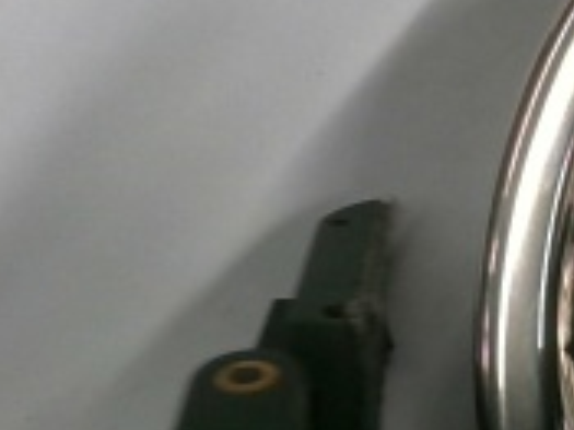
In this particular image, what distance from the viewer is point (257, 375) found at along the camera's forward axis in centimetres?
6.9

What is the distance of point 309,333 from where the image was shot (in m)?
0.07

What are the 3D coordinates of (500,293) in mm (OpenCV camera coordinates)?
(19, 7, 63)

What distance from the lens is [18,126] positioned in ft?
0.37

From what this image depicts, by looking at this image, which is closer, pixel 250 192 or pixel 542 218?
pixel 542 218

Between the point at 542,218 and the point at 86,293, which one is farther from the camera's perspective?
the point at 86,293

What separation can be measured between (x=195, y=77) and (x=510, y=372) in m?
0.07

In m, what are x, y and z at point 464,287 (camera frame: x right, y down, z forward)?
(0.029, 0.012, 0.112)

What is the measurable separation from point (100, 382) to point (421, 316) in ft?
0.16

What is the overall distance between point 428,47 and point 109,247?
58mm

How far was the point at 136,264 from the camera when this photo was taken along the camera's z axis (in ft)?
0.36

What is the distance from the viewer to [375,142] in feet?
0.37

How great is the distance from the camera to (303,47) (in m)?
0.11

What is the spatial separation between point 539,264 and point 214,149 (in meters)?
0.06

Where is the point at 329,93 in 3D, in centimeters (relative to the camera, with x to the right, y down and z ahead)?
(0.7, -1.9, 11.3)

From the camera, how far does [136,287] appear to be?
0.11 meters

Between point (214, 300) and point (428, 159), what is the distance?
4.0cm

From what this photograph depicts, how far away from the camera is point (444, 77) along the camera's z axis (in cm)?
11.4

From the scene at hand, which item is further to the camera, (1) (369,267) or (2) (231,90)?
(2) (231,90)

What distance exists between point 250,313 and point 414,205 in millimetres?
30

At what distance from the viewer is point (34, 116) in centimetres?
11.2
